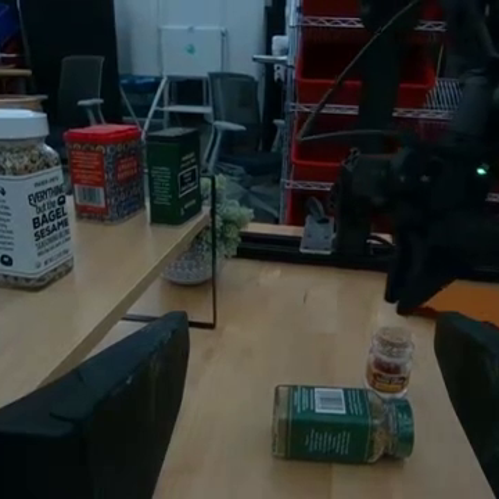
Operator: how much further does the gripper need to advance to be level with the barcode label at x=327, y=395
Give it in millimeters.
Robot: 200
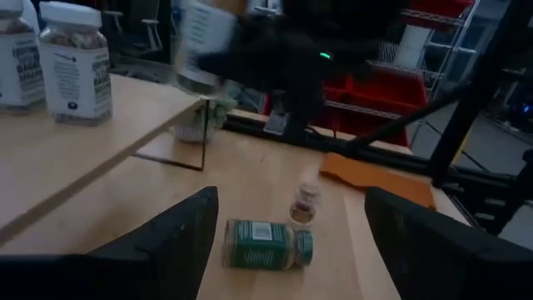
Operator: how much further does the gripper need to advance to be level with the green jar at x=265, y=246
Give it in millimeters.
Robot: 160
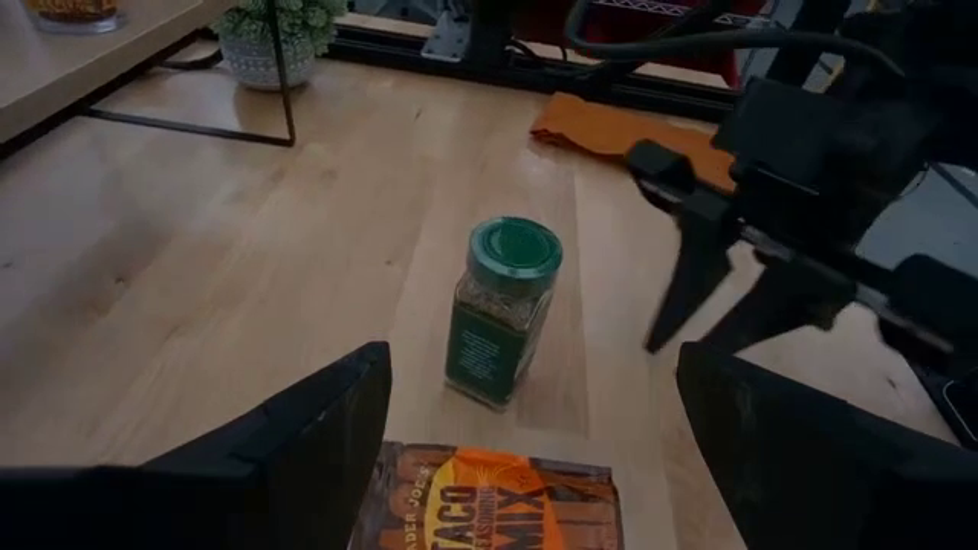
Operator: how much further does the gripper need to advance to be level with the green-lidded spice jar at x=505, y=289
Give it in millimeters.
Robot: 115
